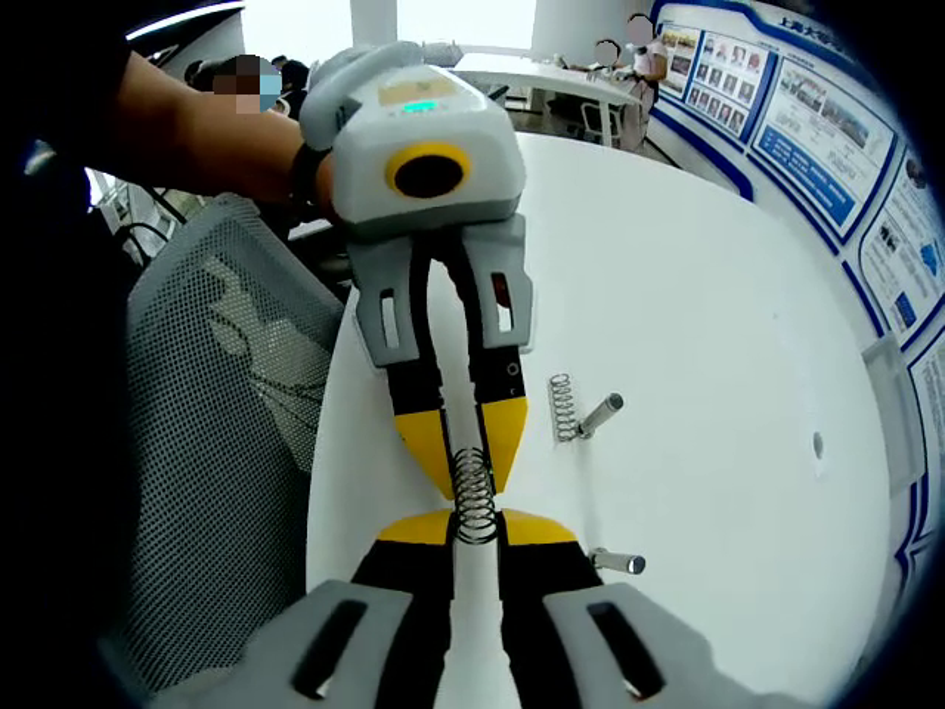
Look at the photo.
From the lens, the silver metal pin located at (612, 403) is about 177 millimetres away.
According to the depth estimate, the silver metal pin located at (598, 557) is 171 millimetres from the camera.
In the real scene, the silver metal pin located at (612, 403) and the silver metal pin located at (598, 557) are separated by 108 millimetres, point to point.
